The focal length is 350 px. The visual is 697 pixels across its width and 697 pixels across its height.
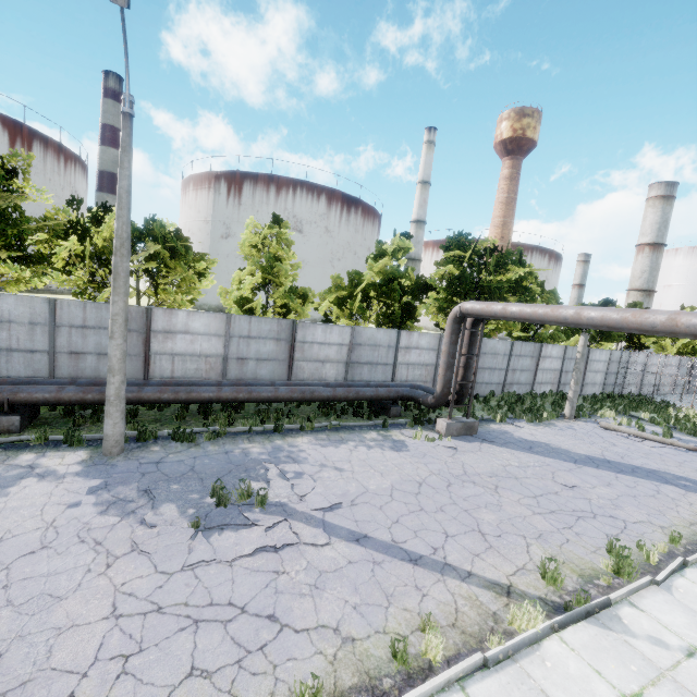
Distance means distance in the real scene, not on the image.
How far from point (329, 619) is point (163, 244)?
660 inches

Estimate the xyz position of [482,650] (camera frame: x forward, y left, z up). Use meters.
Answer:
(4.96, -1.92, -4.31)

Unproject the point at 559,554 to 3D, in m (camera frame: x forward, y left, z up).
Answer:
(7.31, -4.42, -4.33)

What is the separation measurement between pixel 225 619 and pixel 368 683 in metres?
2.12

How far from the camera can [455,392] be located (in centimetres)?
1477

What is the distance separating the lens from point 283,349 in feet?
52.4

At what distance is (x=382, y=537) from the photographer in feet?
23.6

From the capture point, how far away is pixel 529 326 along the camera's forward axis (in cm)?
2934

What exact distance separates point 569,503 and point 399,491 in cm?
478

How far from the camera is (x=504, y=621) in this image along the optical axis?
5504 millimetres

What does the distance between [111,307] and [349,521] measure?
775 cm

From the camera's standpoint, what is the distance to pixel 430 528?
769 centimetres

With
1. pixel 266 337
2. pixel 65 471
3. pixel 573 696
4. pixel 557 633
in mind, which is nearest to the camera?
pixel 573 696

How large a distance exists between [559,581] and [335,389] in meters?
9.30

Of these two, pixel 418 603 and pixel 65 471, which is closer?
pixel 418 603

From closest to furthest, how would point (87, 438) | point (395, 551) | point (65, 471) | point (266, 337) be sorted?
point (395, 551), point (65, 471), point (87, 438), point (266, 337)

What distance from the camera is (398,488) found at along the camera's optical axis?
929 cm

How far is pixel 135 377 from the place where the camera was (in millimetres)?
13523

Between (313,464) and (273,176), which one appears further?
(273,176)

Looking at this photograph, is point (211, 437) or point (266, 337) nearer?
point (211, 437)

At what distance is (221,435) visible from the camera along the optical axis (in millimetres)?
11172

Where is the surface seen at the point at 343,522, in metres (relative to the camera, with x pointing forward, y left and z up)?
(7.55, 0.11, -3.77)

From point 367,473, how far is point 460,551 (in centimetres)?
342
